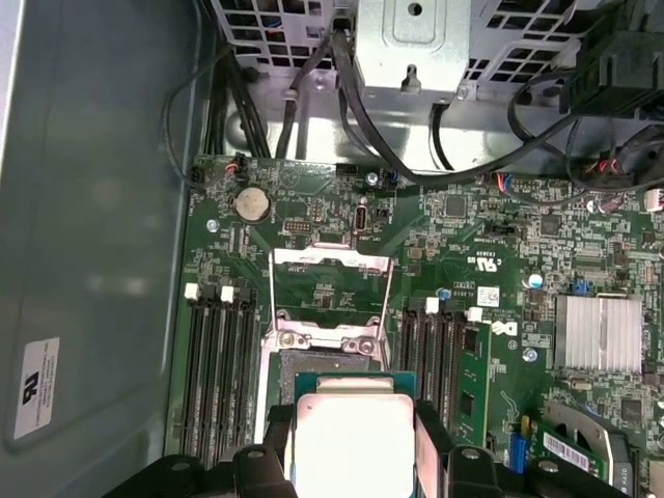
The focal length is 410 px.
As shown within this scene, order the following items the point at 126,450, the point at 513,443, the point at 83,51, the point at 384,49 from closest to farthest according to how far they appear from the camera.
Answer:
the point at 83,51 < the point at 384,49 < the point at 126,450 < the point at 513,443

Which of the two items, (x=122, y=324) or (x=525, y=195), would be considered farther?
(x=525, y=195)

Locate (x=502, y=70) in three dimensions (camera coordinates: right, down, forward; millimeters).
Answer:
(105, -111, 248)

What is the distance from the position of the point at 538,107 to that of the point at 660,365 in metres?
0.176

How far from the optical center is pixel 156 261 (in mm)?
219

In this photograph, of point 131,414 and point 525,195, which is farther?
point 525,195

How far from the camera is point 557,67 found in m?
0.239

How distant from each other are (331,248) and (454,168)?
9.7cm

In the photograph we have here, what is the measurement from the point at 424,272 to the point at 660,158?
0.156 meters

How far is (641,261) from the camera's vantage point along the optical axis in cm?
24.6

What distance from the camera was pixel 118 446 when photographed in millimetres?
193

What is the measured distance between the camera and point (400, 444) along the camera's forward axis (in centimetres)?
14.5

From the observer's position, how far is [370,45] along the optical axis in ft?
0.568

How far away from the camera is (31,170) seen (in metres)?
0.121

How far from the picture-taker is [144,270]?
0.207m

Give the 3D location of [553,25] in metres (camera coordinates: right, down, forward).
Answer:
(0.112, -0.114, 0.204)

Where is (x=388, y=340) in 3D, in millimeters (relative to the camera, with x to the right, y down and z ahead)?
(35, 52, 243)

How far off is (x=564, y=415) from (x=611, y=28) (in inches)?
7.26

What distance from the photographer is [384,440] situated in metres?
0.145

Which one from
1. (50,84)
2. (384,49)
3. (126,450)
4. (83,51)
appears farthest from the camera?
(126,450)

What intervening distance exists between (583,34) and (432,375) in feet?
0.649

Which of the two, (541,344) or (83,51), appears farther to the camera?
(541,344)

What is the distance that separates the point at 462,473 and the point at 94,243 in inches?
5.88
